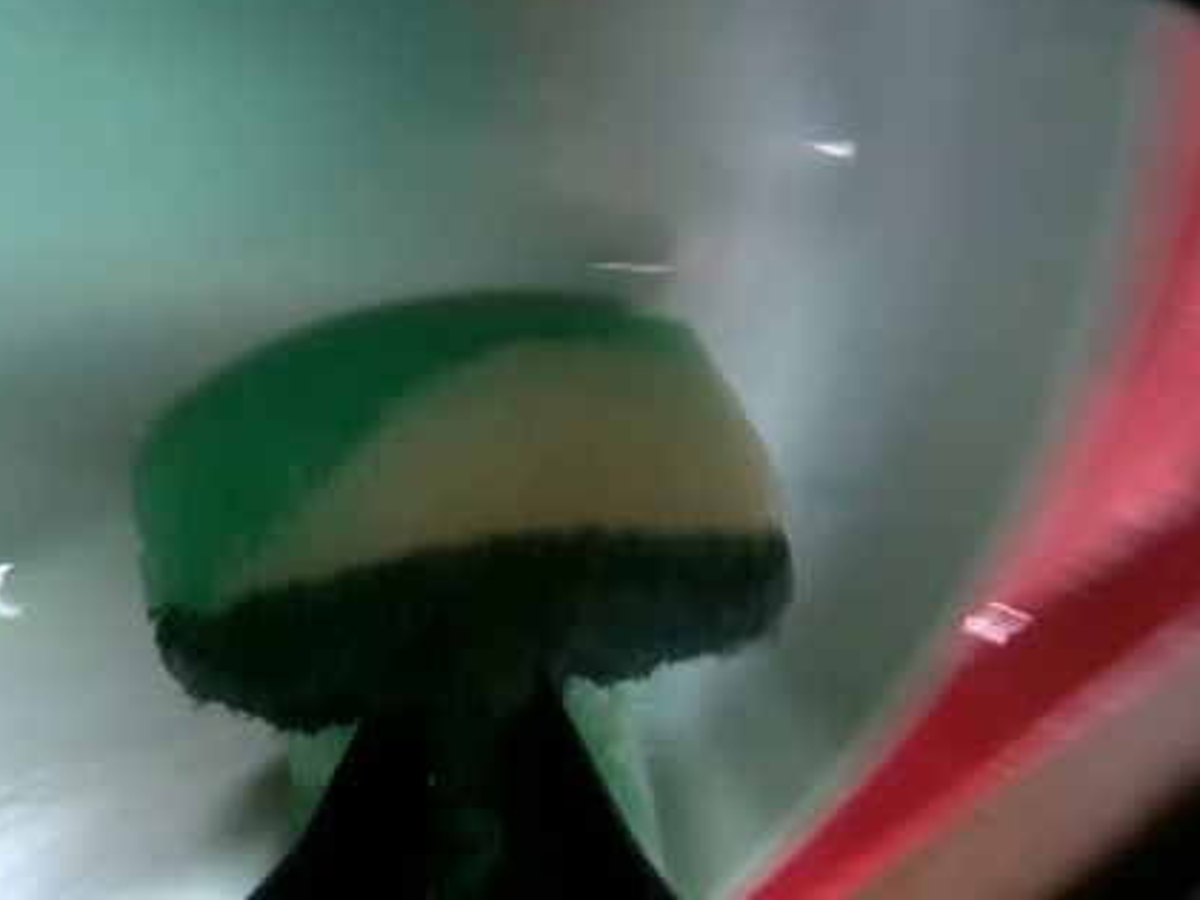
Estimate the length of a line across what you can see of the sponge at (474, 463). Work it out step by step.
Physical span ≈ 3.9 cm
Opposite edges: (425, 720), (508, 294)
Apparent span = √((508 - 425)² + (720 - 294)²) = 434 px
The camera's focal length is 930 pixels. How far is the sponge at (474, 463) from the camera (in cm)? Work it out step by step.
Depth = focal length · physical span / apparent span = 930 · 3.9 / 434 = 8.4 cm
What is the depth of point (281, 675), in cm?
8.1
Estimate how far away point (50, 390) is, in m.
0.072
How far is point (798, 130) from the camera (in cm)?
9.3
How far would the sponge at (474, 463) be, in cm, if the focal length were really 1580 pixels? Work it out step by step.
Depth = focal length · physical span / apparent span = 1580 · 3.9 / 434 = 14.2 cm
